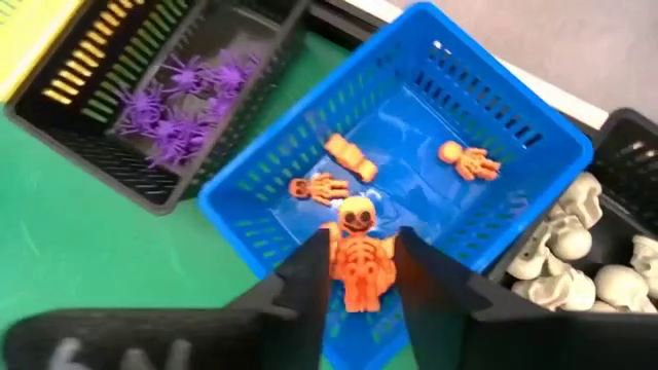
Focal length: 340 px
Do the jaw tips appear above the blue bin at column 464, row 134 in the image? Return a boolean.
False.
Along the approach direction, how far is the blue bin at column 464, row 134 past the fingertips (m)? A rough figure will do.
Still 0.11 meters.
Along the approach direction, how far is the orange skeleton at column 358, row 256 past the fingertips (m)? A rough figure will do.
Still 0.05 meters.
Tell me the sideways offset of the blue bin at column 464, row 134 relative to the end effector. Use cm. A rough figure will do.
From here, 7 centimeters to the right.
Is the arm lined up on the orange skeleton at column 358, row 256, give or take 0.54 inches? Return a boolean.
false
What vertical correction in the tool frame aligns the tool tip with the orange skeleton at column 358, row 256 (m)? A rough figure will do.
Go 0.03 meters down.
